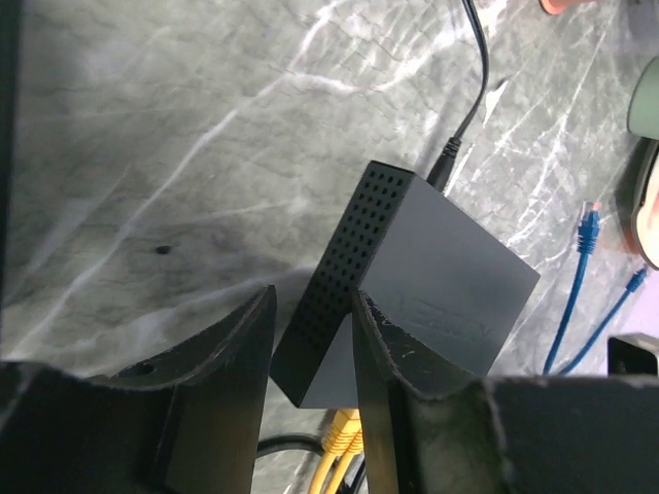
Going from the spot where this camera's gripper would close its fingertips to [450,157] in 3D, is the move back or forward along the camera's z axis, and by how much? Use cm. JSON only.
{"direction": "forward", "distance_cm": 3.8}

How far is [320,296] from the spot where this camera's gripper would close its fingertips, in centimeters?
1.2

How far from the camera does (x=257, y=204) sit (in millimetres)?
140

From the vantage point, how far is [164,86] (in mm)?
108

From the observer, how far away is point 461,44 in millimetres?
174

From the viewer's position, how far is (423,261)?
0.556ft

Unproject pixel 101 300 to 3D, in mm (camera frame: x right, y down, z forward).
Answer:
(-67, 15, 118)

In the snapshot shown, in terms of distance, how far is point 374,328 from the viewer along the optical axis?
0.101 metres

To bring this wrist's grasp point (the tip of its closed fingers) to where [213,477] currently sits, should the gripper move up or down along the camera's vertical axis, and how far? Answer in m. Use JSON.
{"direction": "down", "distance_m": 0.026}

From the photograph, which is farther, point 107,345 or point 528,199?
point 528,199

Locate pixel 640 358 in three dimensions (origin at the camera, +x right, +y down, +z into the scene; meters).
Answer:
(0.200, 0.070, 0.255)

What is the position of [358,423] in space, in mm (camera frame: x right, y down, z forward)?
(15, 86, 198)

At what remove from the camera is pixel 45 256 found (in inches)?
4.14

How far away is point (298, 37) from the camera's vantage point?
0.127 metres

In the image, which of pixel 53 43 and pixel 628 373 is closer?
pixel 53 43

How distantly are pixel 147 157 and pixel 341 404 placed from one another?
0.397 feet

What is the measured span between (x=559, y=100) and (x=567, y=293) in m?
0.216

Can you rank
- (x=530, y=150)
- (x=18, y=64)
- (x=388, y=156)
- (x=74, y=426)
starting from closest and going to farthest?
(x=74, y=426) < (x=18, y=64) < (x=388, y=156) < (x=530, y=150)

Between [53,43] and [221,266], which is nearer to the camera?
[53,43]

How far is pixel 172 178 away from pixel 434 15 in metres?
0.121

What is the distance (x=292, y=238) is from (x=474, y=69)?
0.117m

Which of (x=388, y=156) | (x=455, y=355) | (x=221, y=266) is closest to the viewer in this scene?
(x=221, y=266)

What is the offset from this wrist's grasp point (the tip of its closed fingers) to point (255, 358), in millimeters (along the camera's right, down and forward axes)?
(-14, 13, -37)

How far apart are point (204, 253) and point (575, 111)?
0.849 ft

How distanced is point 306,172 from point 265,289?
0.045 metres

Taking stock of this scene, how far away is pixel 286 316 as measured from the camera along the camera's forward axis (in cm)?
16.7

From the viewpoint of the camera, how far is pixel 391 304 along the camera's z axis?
166 mm
